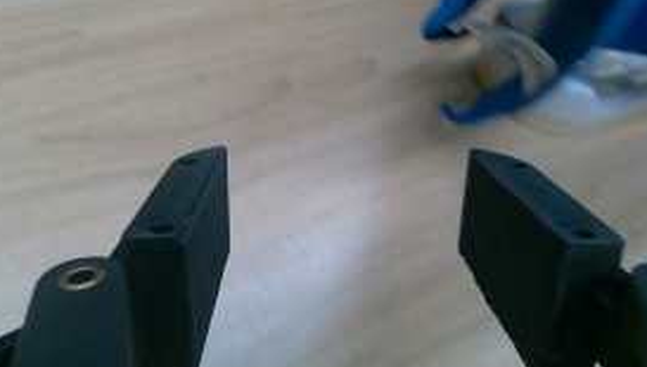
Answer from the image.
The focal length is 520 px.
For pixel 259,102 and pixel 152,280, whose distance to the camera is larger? pixel 259,102
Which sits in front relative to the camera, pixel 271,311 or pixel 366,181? pixel 271,311
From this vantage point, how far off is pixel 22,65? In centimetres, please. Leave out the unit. 20
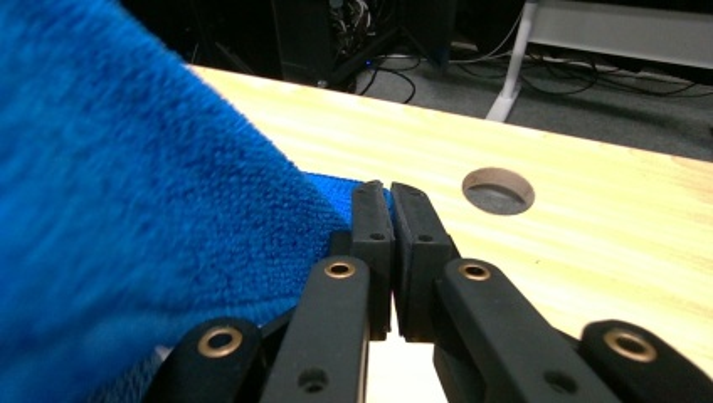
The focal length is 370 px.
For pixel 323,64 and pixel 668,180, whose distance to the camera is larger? pixel 323,64
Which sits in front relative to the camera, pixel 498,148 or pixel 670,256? pixel 670,256
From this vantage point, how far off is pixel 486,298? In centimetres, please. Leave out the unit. 6
